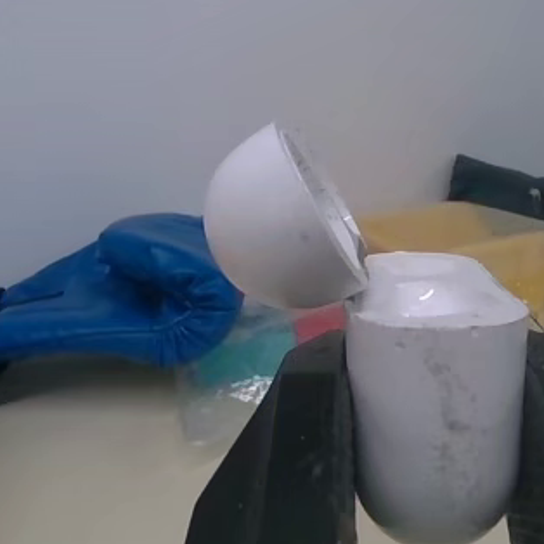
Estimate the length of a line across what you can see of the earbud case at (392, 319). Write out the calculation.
Actual size ≈ 5.0 cm
Endpoints: (274, 125), (505, 506)
Size in pixels = √((505 - 274)² + (506 - 125)²) = 446 px
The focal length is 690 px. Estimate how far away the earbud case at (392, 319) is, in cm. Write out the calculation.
Distance = focal length · actual size / size in pixels = 690 · 5.0 / 446 = 7.7 cm
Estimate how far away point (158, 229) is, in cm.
45.4
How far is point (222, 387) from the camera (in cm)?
41.9
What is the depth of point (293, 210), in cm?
7.3
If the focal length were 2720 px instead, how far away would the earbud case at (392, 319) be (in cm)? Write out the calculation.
Distance = focal length · actual size / size in pixels = 2720 · 5.0 / 446 = 30.5 cm
